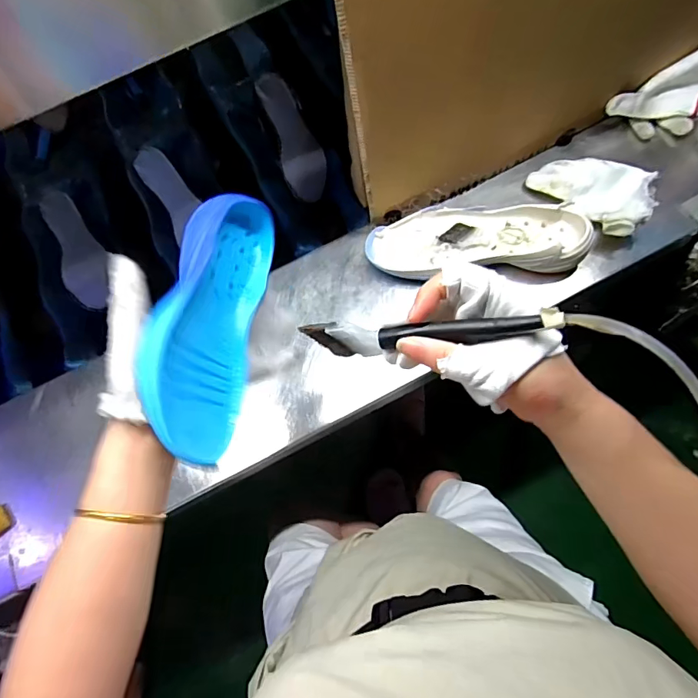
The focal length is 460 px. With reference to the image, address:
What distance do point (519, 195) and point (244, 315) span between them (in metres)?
0.480

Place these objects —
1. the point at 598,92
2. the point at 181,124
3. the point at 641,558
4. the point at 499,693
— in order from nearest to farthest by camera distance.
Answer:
the point at 499,693 < the point at 641,558 < the point at 598,92 < the point at 181,124

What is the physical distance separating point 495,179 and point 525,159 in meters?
0.055

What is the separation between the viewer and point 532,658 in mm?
236

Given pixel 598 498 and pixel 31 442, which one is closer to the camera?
pixel 598 498

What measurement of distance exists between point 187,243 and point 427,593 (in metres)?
0.348

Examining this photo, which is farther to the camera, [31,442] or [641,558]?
[31,442]

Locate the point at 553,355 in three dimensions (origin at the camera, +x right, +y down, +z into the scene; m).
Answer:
(0.124, 0.004, 0.280)

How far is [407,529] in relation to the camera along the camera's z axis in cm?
47.0

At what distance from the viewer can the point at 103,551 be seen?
1.074ft

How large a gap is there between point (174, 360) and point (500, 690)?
0.288 meters

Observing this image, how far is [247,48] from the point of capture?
36.10 inches

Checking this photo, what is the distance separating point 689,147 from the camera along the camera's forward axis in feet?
2.379

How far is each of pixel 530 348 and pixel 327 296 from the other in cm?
40.5

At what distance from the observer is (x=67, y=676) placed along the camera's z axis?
296mm

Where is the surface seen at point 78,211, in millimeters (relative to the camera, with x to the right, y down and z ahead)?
(-453, -231, 774)

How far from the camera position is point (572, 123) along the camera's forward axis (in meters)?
0.680

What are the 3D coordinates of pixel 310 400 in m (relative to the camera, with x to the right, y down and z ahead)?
(-0.050, 0.067, 0.596)

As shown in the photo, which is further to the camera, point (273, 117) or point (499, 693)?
point (273, 117)

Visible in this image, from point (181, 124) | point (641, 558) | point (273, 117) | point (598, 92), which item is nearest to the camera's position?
point (641, 558)

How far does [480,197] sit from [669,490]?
19.80 inches

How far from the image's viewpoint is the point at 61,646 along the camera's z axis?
0.300m

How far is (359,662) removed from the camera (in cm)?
25.7
